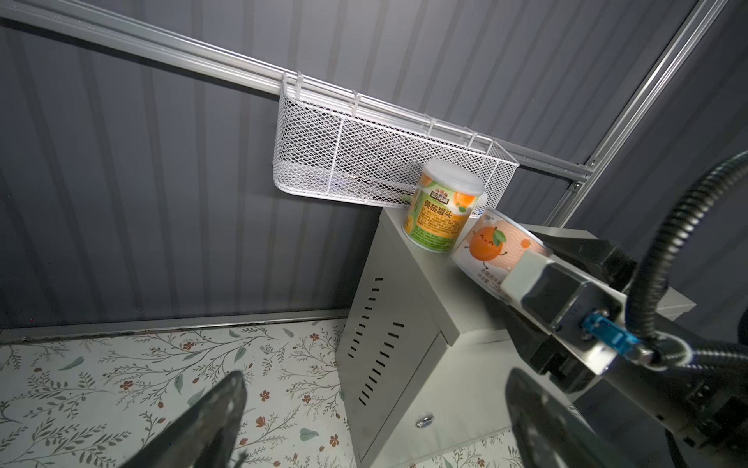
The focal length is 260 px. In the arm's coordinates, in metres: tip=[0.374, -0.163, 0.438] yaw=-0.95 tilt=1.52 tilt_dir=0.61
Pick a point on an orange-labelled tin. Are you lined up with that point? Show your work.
Orange-labelled tin: pixel (492, 247)
Going straight down, the gripper lands: below the image
Gap right in the image ~ 0.118 m
Gap up in the image ~ 0.150 m
Image right, in the arm's axes = (cos(yaw), sin(yaw)) = (cos(-0.95), sin(-0.95)) = (0.582, -0.813)
Image up, in the arm's axes = (-sin(yaw), cos(yaw)) = (0.813, 0.582)
Move = gap right * image right + gap up * image up = 0.118 * (0.582, -0.813) + 0.150 * (0.813, 0.582) = (0.191, -0.009) m
Goal = tip + move = (0.374, -0.163) + (0.191, -0.009) = (0.565, -0.172) m
Distance to move = sqrt(0.191**2 + (-0.009)**2) = 0.191 m
Lined up (within 0.02 m)? 0.191 >= 0.02, so no
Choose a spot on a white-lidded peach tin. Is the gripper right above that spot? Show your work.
White-lidded peach tin: pixel (441, 210)
Going straight down, the gripper lands: below the image
Gap right in the image ~ 0.086 m
Gap up in the image ~ 0.216 m
Image right, in the arm's axes = (cos(yaw), sin(yaw)) = (cos(-0.95), sin(-0.95)) = (0.582, -0.813)
Image up, in the arm's axes = (-sin(yaw), cos(yaw)) = (0.813, 0.582)
Move = gap right * image right + gap up * image up = 0.086 * (0.582, -0.813) + 0.216 * (0.813, 0.582) = (0.226, 0.056) m
Goal = tip + move = (0.374, -0.163) + (0.226, 0.056) = (0.600, -0.107) m
Distance to move = sqrt(0.226**2 + 0.056**2) = 0.233 m
Lined up (within 0.02 m)? 0.233 >= 0.02, so no
